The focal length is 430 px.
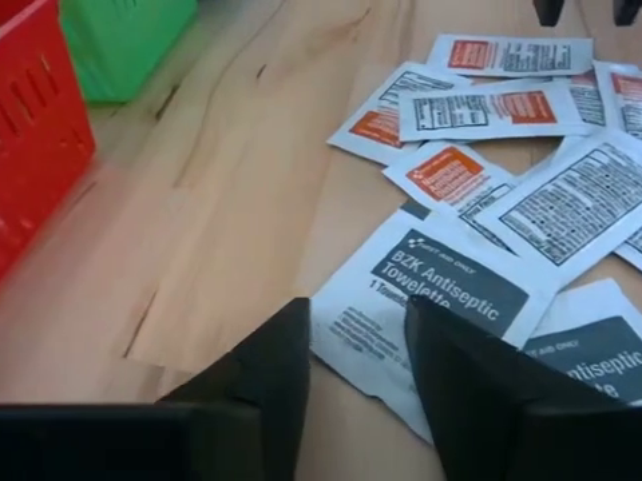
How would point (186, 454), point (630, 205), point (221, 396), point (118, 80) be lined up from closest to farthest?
point (186, 454) → point (221, 396) → point (630, 205) → point (118, 80)

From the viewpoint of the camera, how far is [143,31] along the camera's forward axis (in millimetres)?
179

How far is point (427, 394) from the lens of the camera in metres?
0.092

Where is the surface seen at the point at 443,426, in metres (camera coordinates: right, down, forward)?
(0.024, 0.036, 0.082)

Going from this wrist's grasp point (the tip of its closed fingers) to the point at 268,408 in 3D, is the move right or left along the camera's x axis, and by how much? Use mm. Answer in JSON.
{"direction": "left", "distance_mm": 18}

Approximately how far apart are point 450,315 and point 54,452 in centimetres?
7.6

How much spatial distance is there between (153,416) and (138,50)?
0.180 m

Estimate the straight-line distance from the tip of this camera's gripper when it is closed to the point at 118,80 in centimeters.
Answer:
13.4

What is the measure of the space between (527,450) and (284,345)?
0.042m

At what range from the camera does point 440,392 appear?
8.3cm

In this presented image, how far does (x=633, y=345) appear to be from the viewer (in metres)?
0.087

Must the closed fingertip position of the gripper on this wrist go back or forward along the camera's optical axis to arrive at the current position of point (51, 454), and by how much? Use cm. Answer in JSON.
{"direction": "back", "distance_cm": 7.5}

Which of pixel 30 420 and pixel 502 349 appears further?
pixel 502 349

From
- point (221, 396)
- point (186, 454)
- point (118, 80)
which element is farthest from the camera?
point (118, 80)

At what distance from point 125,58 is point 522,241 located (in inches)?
6.26

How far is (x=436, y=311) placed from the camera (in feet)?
0.311

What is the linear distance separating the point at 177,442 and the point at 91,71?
0.563ft

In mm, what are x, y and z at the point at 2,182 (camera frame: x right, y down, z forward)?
(-94, -17, 127)

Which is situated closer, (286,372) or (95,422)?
(95,422)

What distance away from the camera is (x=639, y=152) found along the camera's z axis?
0.414 feet

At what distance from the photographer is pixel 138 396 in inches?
3.54

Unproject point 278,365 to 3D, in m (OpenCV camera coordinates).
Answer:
(-0.007, 0.021, 0.072)

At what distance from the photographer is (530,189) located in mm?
122

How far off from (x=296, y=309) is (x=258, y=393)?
0.117 ft

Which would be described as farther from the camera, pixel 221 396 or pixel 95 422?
pixel 221 396

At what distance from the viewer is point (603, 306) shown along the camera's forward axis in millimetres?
94

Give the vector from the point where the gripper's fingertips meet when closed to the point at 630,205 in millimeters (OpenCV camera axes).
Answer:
(73, -30, 6)
